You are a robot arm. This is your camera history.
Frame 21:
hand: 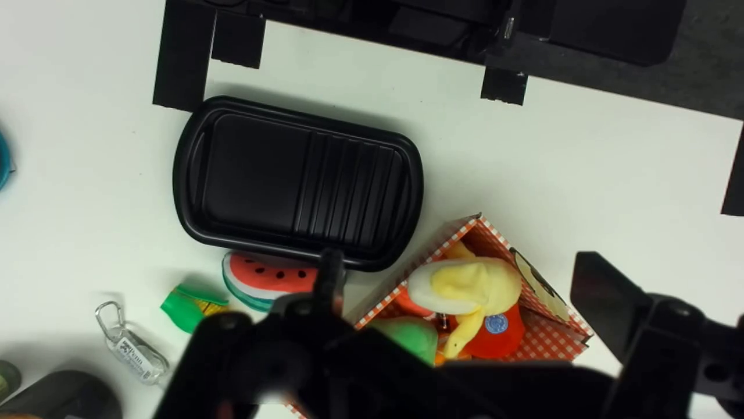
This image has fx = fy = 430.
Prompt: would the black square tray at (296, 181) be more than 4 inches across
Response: yes

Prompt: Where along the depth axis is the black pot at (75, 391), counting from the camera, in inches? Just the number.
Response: 17.5

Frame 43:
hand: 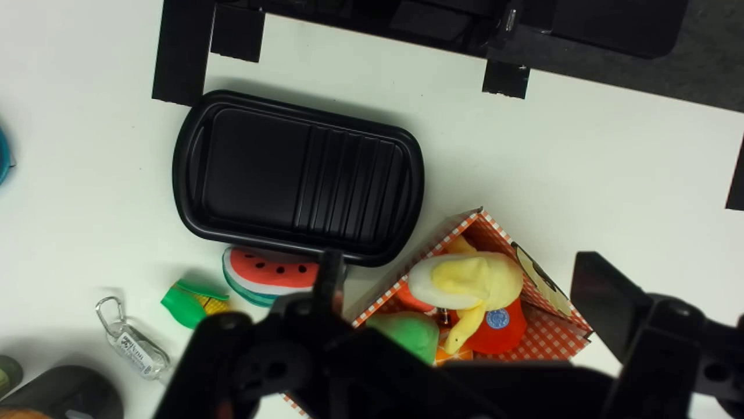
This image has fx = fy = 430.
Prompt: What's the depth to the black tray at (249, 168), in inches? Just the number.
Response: 17.9

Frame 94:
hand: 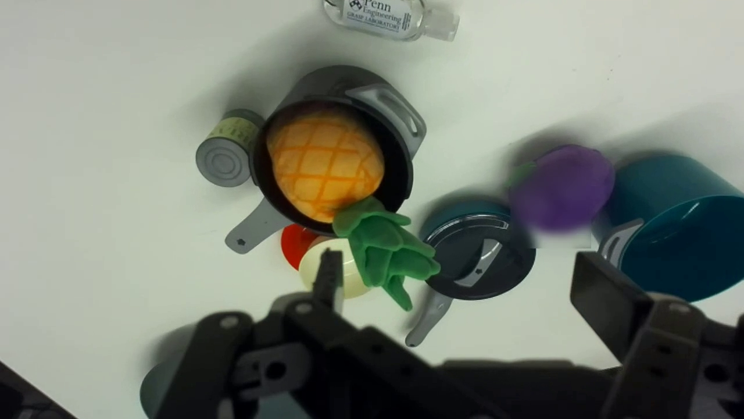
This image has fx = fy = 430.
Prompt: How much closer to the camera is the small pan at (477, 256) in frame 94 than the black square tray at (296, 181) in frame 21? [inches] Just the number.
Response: 2.4

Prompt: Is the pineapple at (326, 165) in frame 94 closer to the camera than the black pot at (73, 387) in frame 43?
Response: yes

